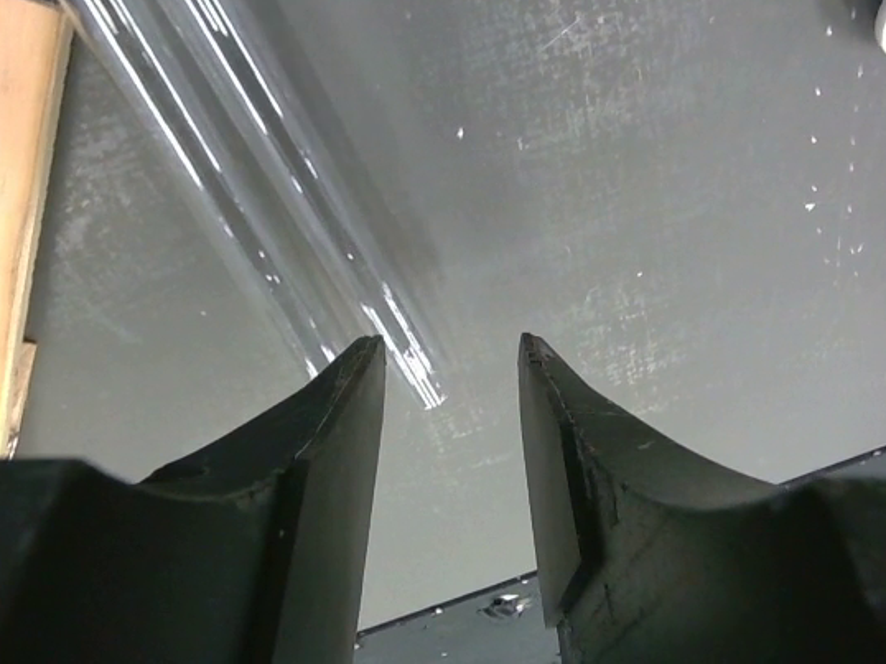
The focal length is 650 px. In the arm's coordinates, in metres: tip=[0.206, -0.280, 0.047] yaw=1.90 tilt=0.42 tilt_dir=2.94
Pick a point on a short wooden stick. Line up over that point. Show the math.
Short wooden stick: pixel (0, 219)
Spot straight below the gripper: (422, 279)
Offset right in the picture ≈ -0.092 m
Offset up in the picture ≈ 0.035 m
Picture right, in the arm's axes = (cos(yaw), sin(yaw)) = (cos(1.90), sin(1.90)) = (-0.323, 0.946)
Picture up, in the arm's axes = (-sin(yaw), cos(yaw)) = (-0.946, -0.323)
Move = offset right * picture right + offset up * picture up = -0.092 * (-0.323, 0.946) + 0.035 * (-0.946, -0.323) = (-0.003, -0.098) m
Goal = tip + move = (0.206, -0.280) + (-0.003, -0.098) = (0.203, -0.378) m
Length of the move = sqrt((-0.003)^2 + (-0.098)^2) = 0.098 m
Lined up before the move (within 0.02 m)? 0.098 >= 0.02, so no
